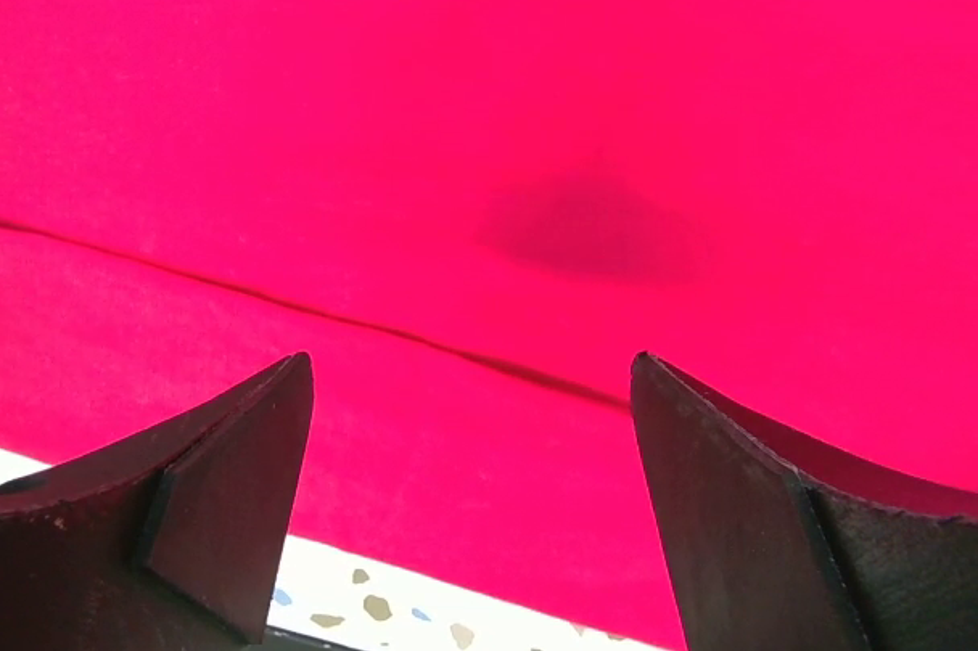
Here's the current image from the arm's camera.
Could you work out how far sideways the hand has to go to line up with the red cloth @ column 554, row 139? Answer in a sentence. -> Laterally, the red cloth @ column 554, row 139 lies away from the gripper tips by 2.3 cm to the right.
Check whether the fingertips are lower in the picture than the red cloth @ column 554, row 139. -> Yes.
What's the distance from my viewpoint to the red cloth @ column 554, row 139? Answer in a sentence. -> As far as I can tell, the red cloth @ column 554, row 139 is 17.7 cm from the camera.
